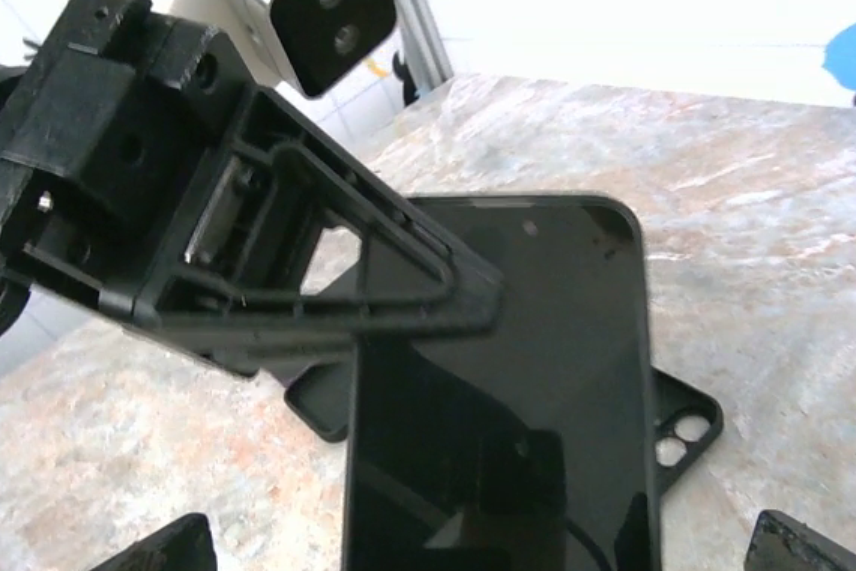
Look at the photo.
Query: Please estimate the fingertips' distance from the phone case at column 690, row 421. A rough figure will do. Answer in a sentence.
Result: The gap from the gripper tips to the phone case at column 690, row 421 is around 226 mm.
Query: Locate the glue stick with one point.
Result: I can't see the glue stick here.
